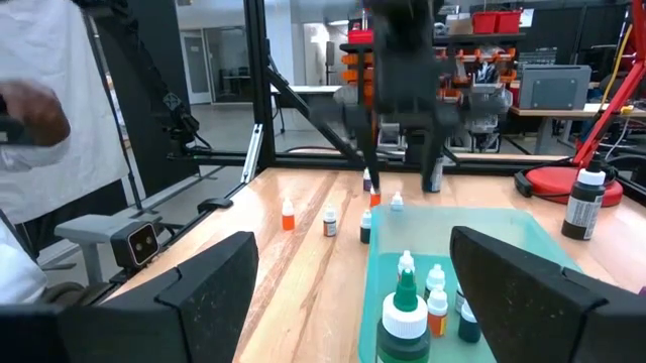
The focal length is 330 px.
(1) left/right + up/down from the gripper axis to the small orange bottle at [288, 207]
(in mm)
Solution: Move 64 millimeters to the left and 153 millimeters down.
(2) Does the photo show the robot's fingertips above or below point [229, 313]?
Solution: The robot's fingertips appear above point [229, 313] in the photo.
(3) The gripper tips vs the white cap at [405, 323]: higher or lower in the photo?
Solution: The gripper tips are higher in the photo.
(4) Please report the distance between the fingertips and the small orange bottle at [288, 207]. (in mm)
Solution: Distance is 394 millimeters.
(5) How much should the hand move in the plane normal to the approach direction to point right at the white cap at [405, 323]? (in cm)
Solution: The in-plane displacement from the gripper axis to the white cap at [405, 323] amounts to 4.1 centimeters to the right and 9.7 centimeters down.
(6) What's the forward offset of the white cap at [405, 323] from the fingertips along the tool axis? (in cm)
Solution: 6.4 centimeters in the pointing direction.
